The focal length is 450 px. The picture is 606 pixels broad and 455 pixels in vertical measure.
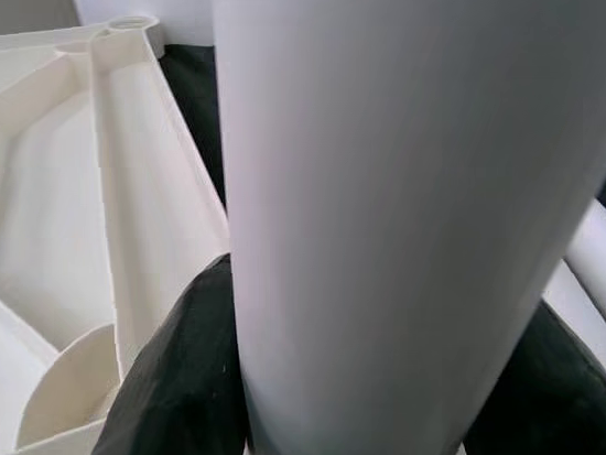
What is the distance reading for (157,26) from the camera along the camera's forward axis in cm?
46.6

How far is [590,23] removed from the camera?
40 mm

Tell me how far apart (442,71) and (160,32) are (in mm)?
504

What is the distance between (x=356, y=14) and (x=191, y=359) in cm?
4.6

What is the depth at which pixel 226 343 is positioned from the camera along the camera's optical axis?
0.061 m

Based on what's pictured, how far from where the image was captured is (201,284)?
70mm

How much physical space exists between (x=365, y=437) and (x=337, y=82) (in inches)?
1.73

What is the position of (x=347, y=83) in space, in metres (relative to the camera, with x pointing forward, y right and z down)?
(0.044, 0.004, -0.014)

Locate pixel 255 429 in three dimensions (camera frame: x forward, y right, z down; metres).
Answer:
(0.065, -0.007, 0.029)

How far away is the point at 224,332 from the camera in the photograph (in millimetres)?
63

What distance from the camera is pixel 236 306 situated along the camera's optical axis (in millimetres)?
60

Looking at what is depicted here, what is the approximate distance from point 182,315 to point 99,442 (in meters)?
0.018

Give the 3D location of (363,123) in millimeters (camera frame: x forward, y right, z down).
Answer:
(45, 6, -11)

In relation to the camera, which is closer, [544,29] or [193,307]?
[544,29]

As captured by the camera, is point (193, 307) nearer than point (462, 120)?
No

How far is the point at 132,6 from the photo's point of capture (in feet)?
1.575

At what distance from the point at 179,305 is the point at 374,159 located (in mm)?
38

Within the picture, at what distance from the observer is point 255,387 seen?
6.1 cm

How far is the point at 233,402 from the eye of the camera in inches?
2.41

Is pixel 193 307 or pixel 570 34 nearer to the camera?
pixel 570 34
